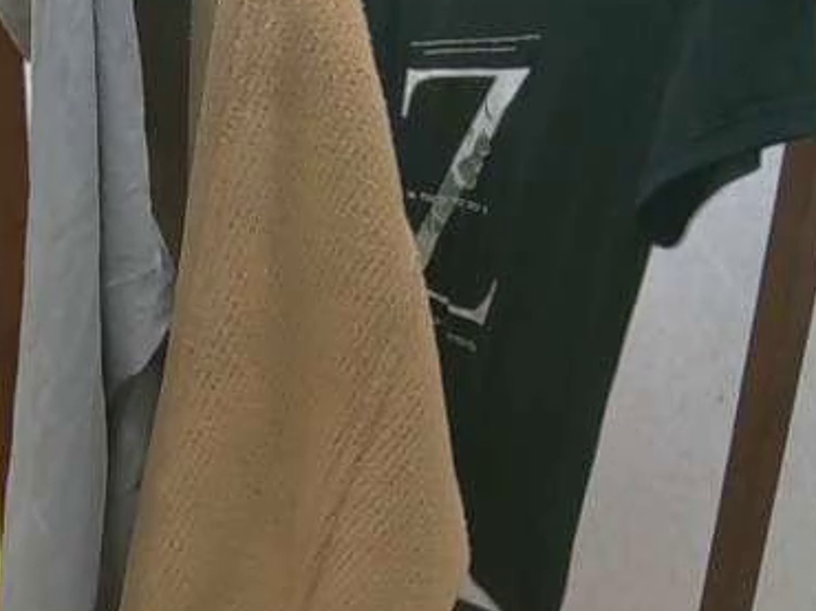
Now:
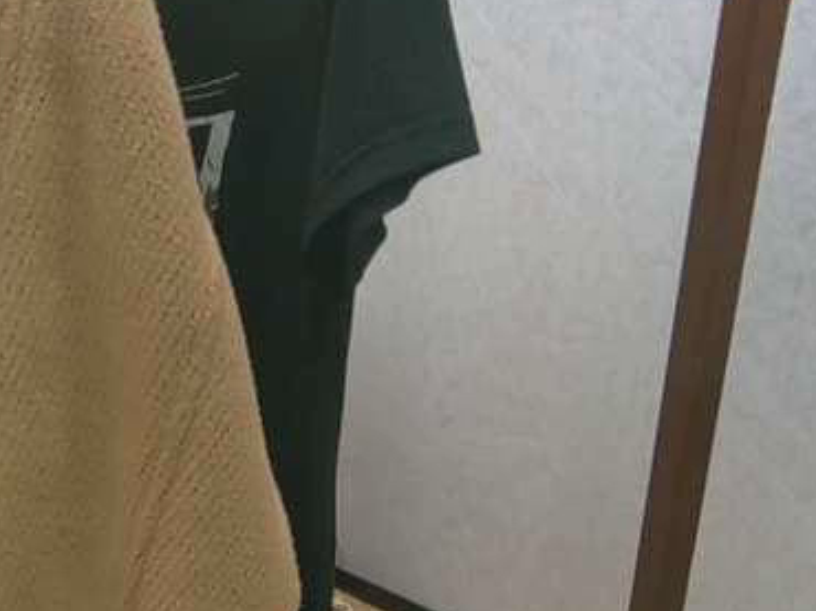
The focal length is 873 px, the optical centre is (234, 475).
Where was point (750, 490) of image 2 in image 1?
[785, 479]
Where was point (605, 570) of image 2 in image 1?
[639, 558]
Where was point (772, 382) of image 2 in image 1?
[808, 375]
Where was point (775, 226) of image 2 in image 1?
hidden
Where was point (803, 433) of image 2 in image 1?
out of view
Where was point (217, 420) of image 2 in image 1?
moved
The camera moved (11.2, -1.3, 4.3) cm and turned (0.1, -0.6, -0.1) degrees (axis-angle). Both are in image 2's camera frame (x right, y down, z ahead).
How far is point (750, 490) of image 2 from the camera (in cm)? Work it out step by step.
Same point in image 1: (785, 479)
Lens distortion: small
Corrected for the turn = (785, 479) rotated by (-0.1, 0.6, 0.1) degrees = (798, 482)
Parallax in x = 798 - 750 = 48 px
Pixels from centre = 798 - 234 = 564 px
Depth = (focal length · move right - pixels from centre · move ahead) / parallax = (873 · 11.2 - 564 · 4.3) / 48 = (9777.6 - 2425.2) / 48 = 7352.4 / 48 = 153.2 cm
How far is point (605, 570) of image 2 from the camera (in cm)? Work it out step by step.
Same point in image 1: (639, 558)
Lens distortion: small
Corrected for the turn = (639, 558) rotated by (-0.1, 0.6, 0.1) degrees = (650, 561)
Parallax in x = 650 - 605 = 45 px
Pixels from centre = 650 - 234 = 416 px
Depth = (focal length · move right - pixels from centre · move ahead) / parallax = (873 · 11.2 - 416 · 4.3) / 45 = (9777.6 - 1788.8) / 45 = 7988.8 / 45 = 177.5 cm
